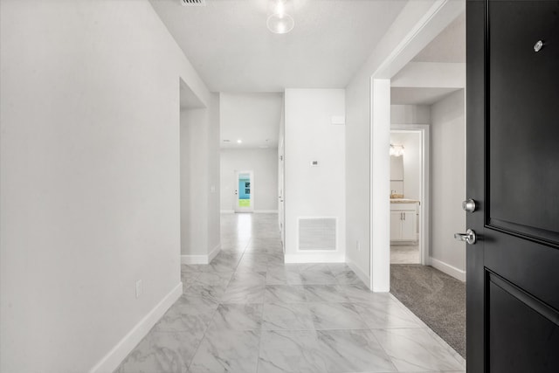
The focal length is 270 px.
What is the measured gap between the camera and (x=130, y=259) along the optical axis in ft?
6.01

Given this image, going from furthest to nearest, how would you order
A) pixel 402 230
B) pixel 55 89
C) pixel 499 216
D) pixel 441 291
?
pixel 402 230
pixel 441 291
pixel 55 89
pixel 499 216

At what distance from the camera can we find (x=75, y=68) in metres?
1.33

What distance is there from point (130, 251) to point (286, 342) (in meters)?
1.26

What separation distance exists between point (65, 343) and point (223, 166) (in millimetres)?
10836

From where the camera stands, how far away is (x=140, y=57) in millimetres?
1976

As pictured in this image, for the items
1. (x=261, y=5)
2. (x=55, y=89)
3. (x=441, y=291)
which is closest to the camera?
(x=55, y=89)

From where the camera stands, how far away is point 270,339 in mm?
1946

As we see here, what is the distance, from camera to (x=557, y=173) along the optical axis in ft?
2.52

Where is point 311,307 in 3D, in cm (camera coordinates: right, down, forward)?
(29, 111, 246)

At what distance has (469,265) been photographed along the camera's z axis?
119cm

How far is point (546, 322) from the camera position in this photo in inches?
31.7

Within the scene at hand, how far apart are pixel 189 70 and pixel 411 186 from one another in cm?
485

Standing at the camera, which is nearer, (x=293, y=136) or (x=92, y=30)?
(x=92, y=30)

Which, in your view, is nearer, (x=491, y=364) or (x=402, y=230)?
(x=491, y=364)

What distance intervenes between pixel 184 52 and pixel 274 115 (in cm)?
349

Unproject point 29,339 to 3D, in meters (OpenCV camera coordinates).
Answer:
(-1.00, 0.61, 1.07)

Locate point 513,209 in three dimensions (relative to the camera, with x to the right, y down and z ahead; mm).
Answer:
(807, 78, 927)

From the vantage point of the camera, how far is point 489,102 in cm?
104

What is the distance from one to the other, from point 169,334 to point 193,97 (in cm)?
265

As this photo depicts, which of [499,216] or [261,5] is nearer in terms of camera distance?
[499,216]

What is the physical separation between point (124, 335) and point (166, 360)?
326 mm

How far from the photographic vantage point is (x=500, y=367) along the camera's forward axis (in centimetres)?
99
